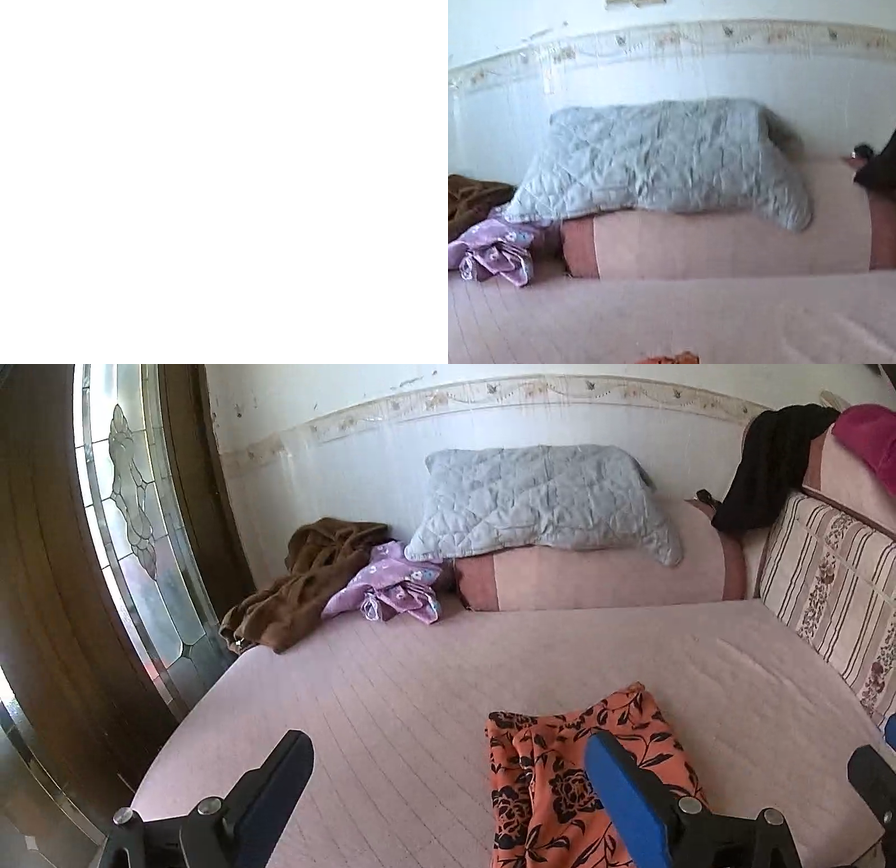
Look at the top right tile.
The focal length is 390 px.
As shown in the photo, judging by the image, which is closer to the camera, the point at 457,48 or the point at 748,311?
the point at 748,311

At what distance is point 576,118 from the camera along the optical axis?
3.355ft

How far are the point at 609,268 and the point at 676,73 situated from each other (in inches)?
22.33

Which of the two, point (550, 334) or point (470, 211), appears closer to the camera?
point (550, 334)

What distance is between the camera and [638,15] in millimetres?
1064

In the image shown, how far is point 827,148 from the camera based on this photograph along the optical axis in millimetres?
1062

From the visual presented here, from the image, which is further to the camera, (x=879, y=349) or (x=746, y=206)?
(x=746, y=206)

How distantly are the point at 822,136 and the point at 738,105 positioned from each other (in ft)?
0.917

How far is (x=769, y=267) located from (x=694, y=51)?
0.618 m

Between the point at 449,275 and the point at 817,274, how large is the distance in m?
0.863

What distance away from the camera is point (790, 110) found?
1057 millimetres

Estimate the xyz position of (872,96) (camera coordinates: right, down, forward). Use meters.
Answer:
(0.573, -0.275, 1.020)

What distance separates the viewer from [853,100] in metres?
1.030

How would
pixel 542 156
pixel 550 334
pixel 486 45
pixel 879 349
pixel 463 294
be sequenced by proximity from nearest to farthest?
pixel 879 349
pixel 550 334
pixel 463 294
pixel 542 156
pixel 486 45

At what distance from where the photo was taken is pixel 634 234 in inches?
33.38

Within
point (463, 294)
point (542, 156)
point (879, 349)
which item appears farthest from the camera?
point (542, 156)

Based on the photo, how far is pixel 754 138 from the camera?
2.717ft

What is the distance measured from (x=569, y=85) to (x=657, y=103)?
0.941ft

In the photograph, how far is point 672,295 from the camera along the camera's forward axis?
742mm

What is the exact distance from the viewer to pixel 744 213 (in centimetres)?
81.4

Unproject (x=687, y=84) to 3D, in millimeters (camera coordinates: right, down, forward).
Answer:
(44, -276, 1079)

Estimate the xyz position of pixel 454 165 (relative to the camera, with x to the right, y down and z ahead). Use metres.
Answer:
(-0.734, -0.091, 1.203)

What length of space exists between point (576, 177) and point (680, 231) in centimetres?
24.9
